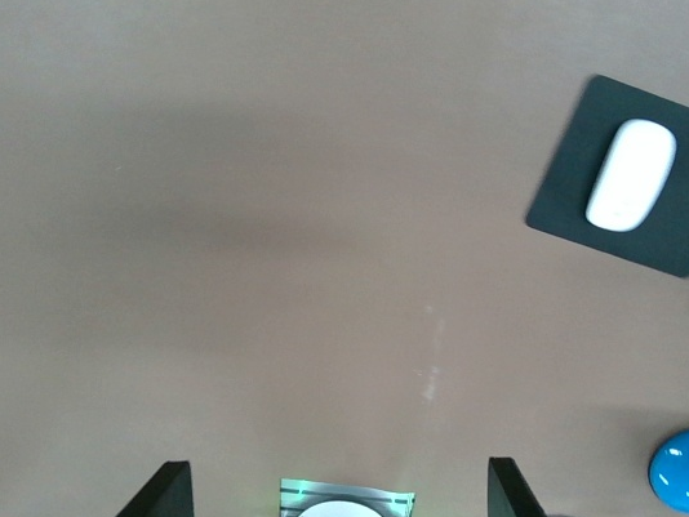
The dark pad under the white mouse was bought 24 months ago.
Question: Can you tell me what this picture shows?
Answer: It looks down on a plain greyish-beige surface with a white computer mouse on a dark pad at the right, a shiny blue rounded object at the lower right edge, and two dark gripper fingers with a shiny silvery-green item between them at the bottom.

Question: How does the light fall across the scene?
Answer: The light is soft and uneven, with a dim shadowy patch on the left part of the surface.

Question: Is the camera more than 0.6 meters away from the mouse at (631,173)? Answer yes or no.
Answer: No.

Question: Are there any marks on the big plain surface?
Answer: Yes, there are a few faint whitish streaks and specks on it, mostly right of centre.

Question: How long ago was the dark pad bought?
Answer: It was bought 24 months ago.

